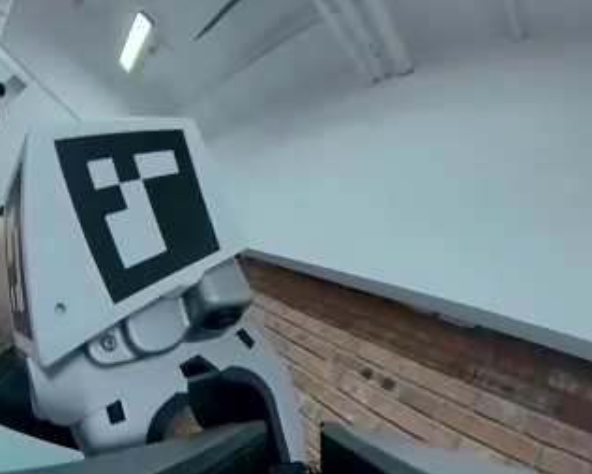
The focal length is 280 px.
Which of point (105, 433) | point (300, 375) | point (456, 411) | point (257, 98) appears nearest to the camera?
point (105, 433)

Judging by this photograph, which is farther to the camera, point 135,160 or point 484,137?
point 484,137

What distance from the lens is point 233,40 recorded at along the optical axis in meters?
2.294

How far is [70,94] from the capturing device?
259.7cm

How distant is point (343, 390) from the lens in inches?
28.23

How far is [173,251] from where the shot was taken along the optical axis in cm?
11.2

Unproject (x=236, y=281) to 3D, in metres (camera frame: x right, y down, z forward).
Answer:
(-0.027, 0.020, 0.125)

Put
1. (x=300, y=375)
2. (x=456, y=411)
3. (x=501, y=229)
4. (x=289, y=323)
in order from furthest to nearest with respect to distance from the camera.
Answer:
(x=289, y=323)
(x=300, y=375)
(x=501, y=229)
(x=456, y=411)

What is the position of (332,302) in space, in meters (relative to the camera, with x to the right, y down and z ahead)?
(0.128, 0.225, 0.957)

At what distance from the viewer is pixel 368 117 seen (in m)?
1.417

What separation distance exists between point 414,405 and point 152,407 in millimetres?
688

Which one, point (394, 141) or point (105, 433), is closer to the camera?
point (105, 433)

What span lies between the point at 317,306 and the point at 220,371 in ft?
2.900

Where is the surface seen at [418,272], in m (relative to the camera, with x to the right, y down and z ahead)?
(0.321, 0.086, 0.704)

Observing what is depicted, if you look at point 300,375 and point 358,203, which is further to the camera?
point 358,203

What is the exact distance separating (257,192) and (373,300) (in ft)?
3.128

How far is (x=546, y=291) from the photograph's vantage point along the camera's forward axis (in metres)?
0.477

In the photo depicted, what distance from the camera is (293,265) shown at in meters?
1.081

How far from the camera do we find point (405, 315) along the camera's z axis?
0.769 m

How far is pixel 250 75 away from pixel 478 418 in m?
2.817

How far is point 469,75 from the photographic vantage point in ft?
3.856

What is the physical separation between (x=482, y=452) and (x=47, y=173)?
76.7cm

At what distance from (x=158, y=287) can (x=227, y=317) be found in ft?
0.116
